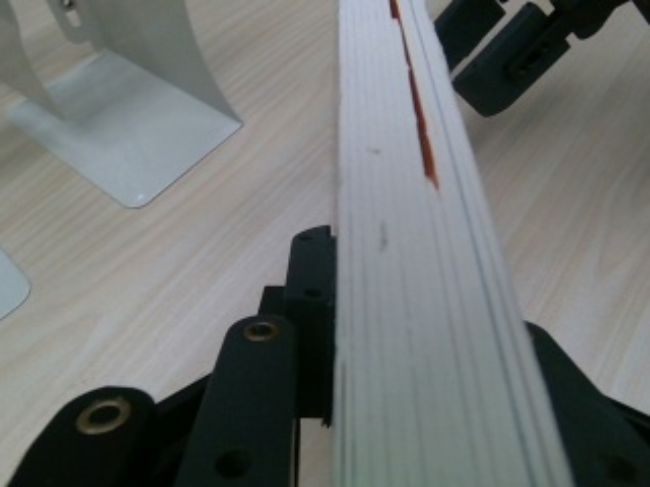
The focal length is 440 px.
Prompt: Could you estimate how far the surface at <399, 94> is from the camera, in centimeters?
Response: Its depth is about 9.9 centimeters.

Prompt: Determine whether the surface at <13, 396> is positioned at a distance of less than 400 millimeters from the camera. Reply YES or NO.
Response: YES

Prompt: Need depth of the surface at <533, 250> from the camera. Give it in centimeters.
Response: It's 21.5 centimeters away.

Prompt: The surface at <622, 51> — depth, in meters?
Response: Roughly 0.302 meters from the viewpoint.

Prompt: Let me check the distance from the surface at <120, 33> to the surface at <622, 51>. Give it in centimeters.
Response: roughly 34.1 centimeters

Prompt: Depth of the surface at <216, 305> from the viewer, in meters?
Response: I'd estimate 0.204 meters.

